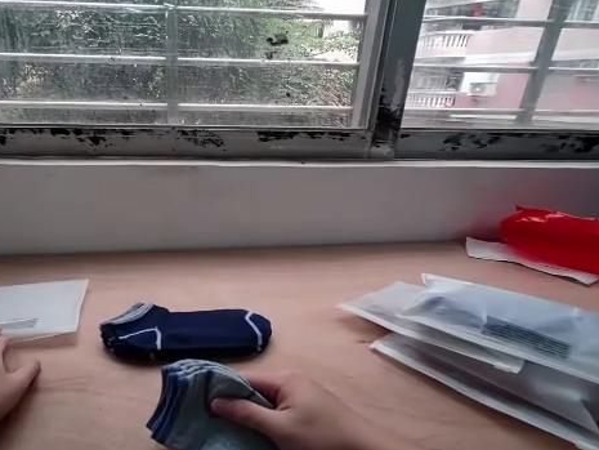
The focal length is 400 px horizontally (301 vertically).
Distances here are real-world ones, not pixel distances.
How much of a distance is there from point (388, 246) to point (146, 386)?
0.55 metres

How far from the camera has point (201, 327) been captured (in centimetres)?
48.0

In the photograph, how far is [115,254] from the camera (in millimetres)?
694

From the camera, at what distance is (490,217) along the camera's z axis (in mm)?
907

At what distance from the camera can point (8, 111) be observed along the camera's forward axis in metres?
0.60

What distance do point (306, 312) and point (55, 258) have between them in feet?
1.46

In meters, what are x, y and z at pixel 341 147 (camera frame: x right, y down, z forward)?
(0.076, -0.198, 0.791)

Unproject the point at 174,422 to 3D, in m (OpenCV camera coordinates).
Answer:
(-0.099, 0.203, 0.325)

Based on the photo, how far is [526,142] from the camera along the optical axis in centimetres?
98.7

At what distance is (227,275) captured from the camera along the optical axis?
2.161ft

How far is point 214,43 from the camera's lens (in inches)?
25.32

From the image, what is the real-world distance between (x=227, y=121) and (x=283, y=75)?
5.77 inches

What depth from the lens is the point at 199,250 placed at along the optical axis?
73.8 cm

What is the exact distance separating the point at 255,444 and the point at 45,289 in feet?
1.29

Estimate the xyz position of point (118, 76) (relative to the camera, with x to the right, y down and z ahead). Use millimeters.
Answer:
(-306, -335, 616)

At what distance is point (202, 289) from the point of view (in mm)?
608
